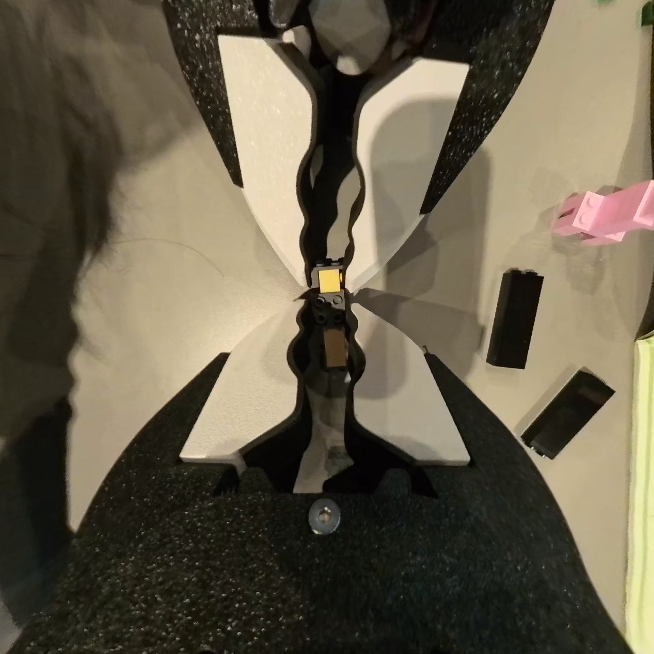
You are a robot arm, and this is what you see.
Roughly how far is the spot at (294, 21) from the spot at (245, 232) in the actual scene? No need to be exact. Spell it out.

nine centimetres

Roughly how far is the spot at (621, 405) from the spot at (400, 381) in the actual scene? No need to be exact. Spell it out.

sixteen centimetres

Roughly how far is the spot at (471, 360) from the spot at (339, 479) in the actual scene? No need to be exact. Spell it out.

ten centimetres

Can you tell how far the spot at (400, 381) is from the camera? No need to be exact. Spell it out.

eight centimetres

